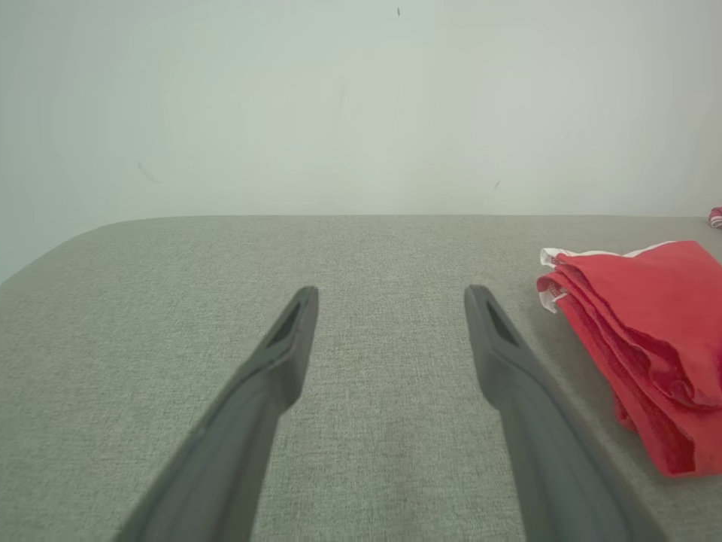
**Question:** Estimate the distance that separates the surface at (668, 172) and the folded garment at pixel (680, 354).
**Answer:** Roughly 0.66 m.

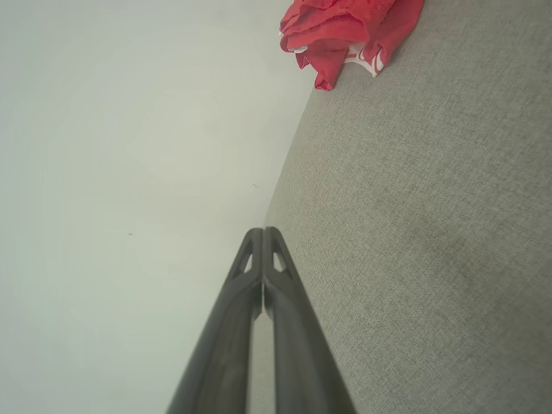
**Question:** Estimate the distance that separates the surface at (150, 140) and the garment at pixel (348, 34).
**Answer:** Roughly 0.44 m.

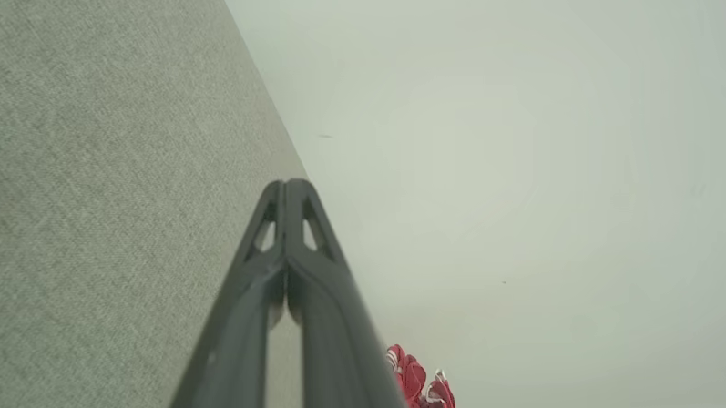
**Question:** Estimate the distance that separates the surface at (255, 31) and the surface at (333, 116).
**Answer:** Roughly 0.16 m.

